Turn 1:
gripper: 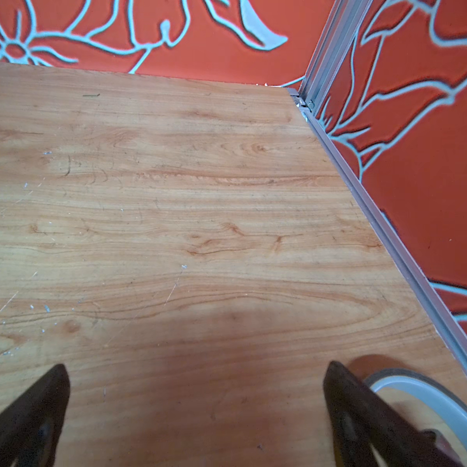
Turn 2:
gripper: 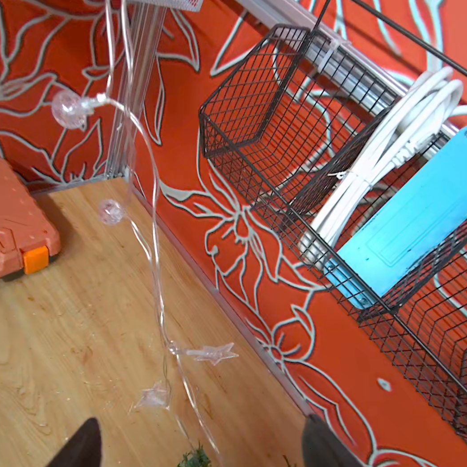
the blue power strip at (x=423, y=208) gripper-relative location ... right by 179 millimeters; up by 14 millimeters; forward by 178 millimeters
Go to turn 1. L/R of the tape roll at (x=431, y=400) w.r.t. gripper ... right
